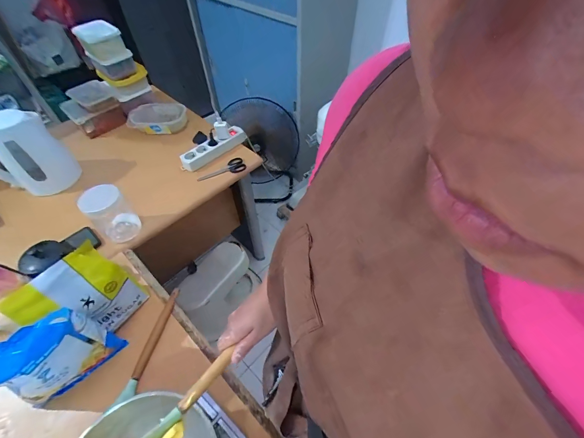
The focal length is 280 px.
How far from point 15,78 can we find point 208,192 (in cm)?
193.0

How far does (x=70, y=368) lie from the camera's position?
45.5 cm

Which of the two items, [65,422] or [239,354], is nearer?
[239,354]

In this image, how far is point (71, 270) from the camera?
48.7cm

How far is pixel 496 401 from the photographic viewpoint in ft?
0.474

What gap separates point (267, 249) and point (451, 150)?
1490mm

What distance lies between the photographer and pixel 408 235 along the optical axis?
0.178 meters

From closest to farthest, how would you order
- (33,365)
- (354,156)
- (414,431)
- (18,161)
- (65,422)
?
1. (414,431)
2. (354,156)
3. (33,365)
4. (65,422)
5. (18,161)

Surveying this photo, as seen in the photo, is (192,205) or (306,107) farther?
(306,107)

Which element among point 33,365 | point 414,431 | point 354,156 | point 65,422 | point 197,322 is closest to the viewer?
point 414,431

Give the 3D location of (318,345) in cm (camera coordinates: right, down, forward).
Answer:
(2.1, 10.1, 22.5)

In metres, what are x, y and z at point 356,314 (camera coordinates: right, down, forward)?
(0.046, 0.068, 0.202)

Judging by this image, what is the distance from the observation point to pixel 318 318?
0.221 m

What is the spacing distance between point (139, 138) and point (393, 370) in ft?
3.546

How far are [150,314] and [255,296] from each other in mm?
419

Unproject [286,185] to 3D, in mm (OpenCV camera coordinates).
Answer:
(-35, -220, 1829)

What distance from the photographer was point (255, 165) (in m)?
0.948

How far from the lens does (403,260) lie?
0.180m

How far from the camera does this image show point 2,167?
80.3cm

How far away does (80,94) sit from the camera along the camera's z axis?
99.5 centimetres

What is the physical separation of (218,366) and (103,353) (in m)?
0.277

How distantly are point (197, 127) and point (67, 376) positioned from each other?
89.1 centimetres

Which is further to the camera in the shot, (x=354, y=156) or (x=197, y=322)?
(x=197, y=322)
